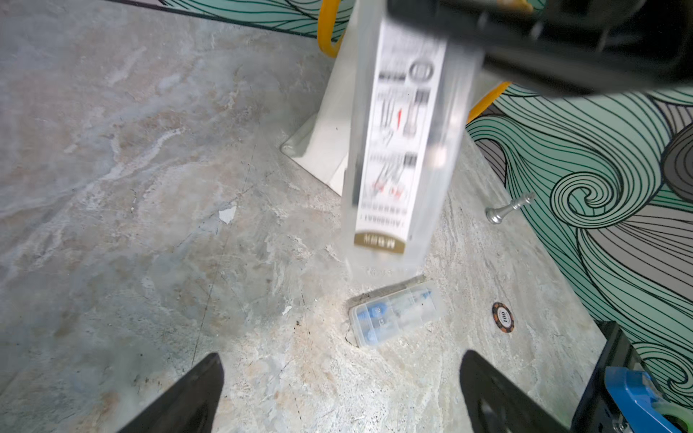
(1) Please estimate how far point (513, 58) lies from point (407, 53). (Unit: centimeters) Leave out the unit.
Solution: 3.6
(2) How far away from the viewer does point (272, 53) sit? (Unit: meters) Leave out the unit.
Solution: 0.393
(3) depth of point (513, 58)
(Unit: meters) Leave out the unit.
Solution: 0.082
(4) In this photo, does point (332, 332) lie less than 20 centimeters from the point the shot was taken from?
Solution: no
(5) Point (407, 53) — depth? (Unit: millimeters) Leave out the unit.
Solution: 94
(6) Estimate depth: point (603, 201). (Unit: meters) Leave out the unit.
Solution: 0.477
